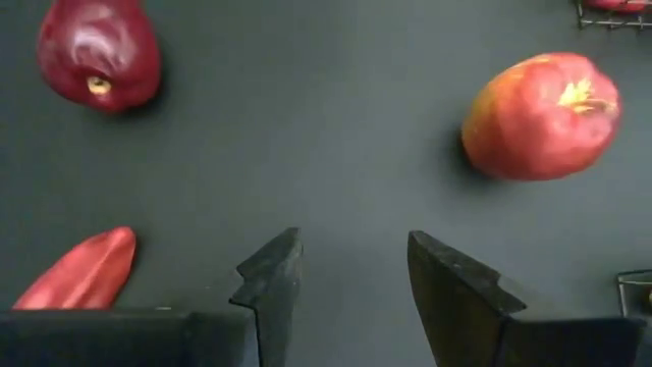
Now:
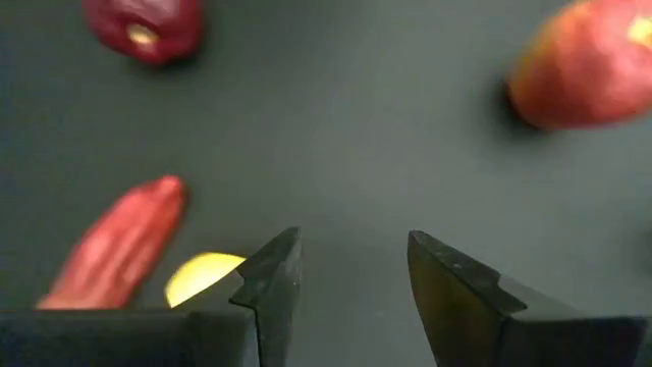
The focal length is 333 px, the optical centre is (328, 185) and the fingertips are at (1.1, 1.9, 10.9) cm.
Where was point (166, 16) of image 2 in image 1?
[123, 68]
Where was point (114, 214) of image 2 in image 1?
[59, 269]
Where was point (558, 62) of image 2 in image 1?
[499, 120]
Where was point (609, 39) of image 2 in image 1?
[541, 102]
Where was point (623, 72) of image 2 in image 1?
[555, 133]
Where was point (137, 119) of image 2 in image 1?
[92, 166]
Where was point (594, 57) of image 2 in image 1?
[528, 117]
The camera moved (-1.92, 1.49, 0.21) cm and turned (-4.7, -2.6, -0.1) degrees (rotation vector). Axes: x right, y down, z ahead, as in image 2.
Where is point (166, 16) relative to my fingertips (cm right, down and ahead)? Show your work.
In image 1: (123, 68)
Lens distortion: small
Without the rotation = (123, 68) rotated by (4.7, 2.6, 0.1) degrees = (137, 40)
Parallax in x = 137 - 166 = -29 px
Pixels from centre = 137 - 328 = -191 px
Depth = (focal length * move right - pixels from centre * move ahead) / parallax = (333 * (-1.92) - (-191) * 0.21) / (-29) = (-639.36 - (-40.11)) / (-29) = -599.25 / (-29) = 20.7 cm
Right of the camera ~ -10.2 cm
Down from the camera ~ -10.6 cm
Offset = (right, down, depth) - fingertips = (-10.2, -10.6, 20.7) - (1.1, 1.9, 10.9) = (-11.3, -12.5, 9.8) cm
Would closing now pinch that exact spot? no
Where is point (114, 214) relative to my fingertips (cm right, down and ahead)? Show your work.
In image 1: (59, 269)
Lens distortion: small
Without the rotation = (59, 269) rotated by (4.7, 2.6, 0.1) degrees = (87, 238)
Parallax in x = 87 - 114 = -27 px
Pixels from centre = 87 - 328 = -241 px
Depth = (focal length * move right - pixels from centre * move ahead) / parallax = (333 * (-1.92) - (-241) * 0.21) / (-27) = (-639.36 - (-50.61)) / (-27) = -588.75 / (-27) = 21.8 cm
Right of the camera = (x - centre x) * depth / focal length = (114 - 328) * 21.8 / 333 = -14.0 cm
Down from the camera = (y - centre y) * depth / focal length = (214 - 185) * 21.8 / 333 = 1.9 cm
Offset = (right, down, depth) - fingertips = (-14.0, 1.9, 21.8) - (1.1, 1.9, 10.9) = (-15.1, 0.0, 10.9) cm
Would closing now pinch that exact spot? no
